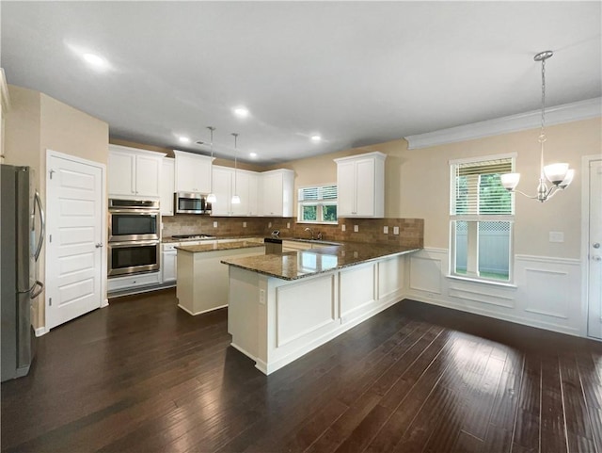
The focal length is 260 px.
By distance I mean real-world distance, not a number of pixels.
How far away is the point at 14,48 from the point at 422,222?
5.03 meters

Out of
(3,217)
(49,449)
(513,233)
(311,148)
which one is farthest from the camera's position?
(311,148)

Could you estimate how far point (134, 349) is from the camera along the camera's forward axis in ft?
8.67

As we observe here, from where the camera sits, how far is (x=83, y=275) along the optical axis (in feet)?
11.4

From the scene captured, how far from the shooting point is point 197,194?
533cm

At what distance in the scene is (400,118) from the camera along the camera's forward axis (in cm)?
353

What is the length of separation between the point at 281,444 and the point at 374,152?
4.15 m

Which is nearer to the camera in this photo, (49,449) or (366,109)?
(49,449)

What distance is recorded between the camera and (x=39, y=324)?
2.96 m

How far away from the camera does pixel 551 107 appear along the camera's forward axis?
10.2 ft

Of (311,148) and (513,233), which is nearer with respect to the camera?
(513,233)

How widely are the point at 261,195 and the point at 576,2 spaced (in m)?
5.65

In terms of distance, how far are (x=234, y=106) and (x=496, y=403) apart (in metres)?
3.78

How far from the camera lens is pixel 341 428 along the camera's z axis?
1.72m

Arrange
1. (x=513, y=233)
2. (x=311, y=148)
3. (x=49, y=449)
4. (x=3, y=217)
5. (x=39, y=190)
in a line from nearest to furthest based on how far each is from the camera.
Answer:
(x=49, y=449)
(x=3, y=217)
(x=39, y=190)
(x=513, y=233)
(x=311, y=148)

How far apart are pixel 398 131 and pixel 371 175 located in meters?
0.80

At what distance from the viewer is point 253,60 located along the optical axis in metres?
2.23

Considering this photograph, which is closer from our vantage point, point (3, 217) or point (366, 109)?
point (3, 217)

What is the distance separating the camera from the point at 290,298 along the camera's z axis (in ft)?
8.23

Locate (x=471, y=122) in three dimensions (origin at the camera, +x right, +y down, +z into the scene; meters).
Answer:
(2.40, -1.45, 3.67)

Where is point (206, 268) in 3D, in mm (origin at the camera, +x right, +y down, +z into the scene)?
(-1330, 596, 3676)

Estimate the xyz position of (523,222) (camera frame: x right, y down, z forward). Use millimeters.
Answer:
(2925, -49, 3436)

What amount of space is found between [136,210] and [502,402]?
17.0 feet
